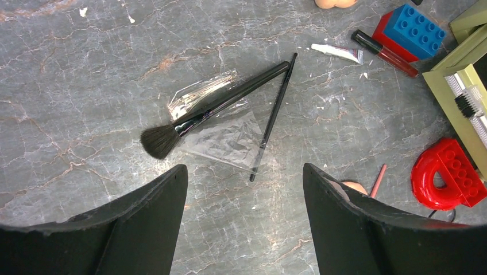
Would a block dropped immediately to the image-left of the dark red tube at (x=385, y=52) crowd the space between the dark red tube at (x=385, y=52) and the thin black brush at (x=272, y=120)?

Yes

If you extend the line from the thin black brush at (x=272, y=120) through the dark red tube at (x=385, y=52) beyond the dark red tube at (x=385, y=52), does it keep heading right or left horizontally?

Right

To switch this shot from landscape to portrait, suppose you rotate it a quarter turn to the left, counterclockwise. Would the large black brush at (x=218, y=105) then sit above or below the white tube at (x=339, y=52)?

Below

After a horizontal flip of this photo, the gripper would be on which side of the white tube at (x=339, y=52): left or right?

Right

